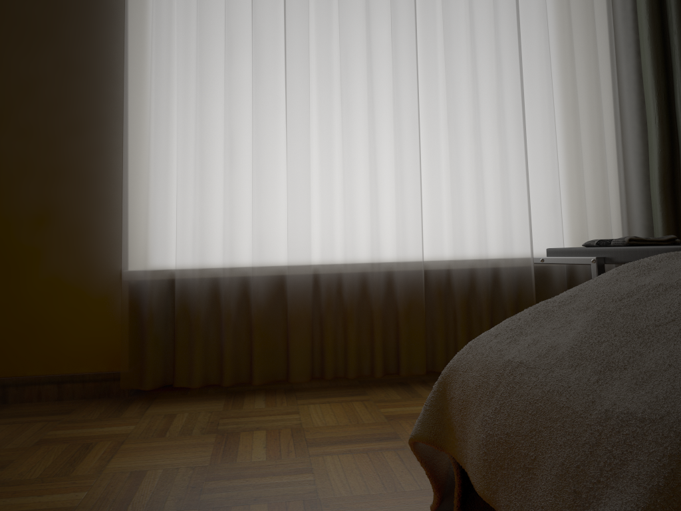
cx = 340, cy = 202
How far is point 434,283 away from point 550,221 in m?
0.56

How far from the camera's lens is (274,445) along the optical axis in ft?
5.33

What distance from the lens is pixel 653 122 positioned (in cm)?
243

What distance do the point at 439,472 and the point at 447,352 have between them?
1.34 m

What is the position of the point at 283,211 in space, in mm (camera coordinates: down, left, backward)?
(34, 224, -2319)

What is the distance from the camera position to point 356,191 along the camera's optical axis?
235 centimetres

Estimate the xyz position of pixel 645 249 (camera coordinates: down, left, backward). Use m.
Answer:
(0.11, -0.73, -1.42)

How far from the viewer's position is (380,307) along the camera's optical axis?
90.0 inches

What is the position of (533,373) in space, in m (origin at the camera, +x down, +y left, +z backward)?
(0.23, -0.26, -0.79)

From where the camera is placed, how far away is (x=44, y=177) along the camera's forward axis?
2.27 m

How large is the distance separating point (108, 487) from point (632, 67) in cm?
249

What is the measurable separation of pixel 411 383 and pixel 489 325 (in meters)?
0.39

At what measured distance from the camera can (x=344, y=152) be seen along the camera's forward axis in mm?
2329

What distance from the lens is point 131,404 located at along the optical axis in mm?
2124

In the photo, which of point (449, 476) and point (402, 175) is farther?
point (402, 175)

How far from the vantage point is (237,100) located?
2.31 m

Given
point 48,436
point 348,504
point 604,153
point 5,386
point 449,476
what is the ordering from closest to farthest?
point 449,476 → point 348,504 → point 48,436 → point 5,386 → point 604,153

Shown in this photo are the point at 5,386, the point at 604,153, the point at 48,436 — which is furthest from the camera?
the point at 604,153

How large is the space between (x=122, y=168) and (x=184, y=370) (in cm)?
80

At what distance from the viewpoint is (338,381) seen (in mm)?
2390

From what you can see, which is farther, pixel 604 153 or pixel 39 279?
pixel 604 153

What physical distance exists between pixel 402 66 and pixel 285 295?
1.04 meters

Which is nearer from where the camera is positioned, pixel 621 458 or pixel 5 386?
pixel 621 458
